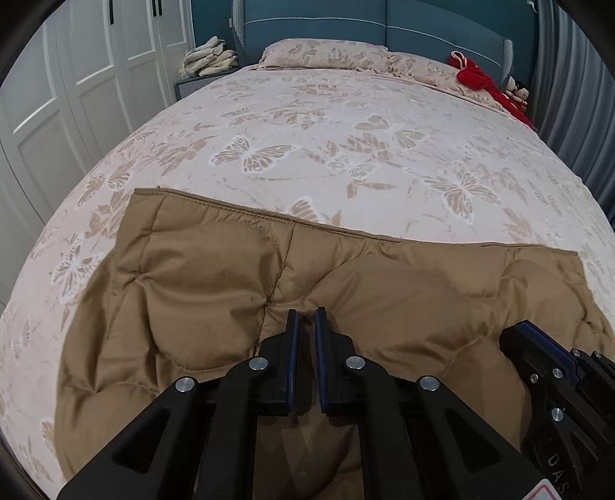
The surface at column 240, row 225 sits 124 mm from the camera.
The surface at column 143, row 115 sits 985 mm from the camera.
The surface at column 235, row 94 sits 581 mm from the camera.
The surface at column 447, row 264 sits 123 mm from the camera.
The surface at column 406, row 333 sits 92 mm from the camera.
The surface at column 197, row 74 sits 1119 mm from the camera.
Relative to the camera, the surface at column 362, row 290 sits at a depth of 108 mm.
